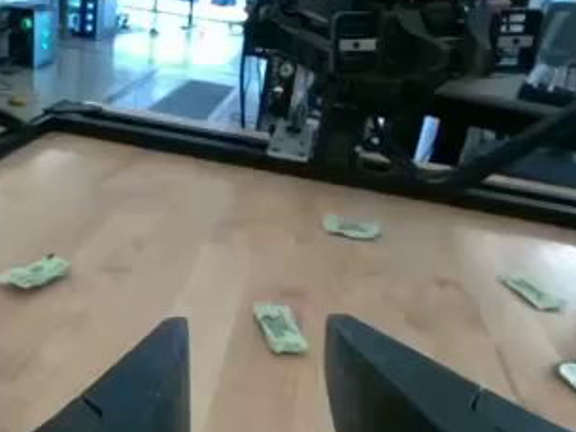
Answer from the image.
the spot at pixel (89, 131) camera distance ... 0.762 m
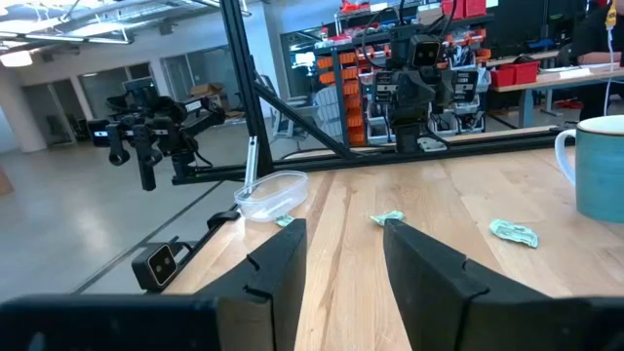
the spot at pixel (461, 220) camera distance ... 0.457 m
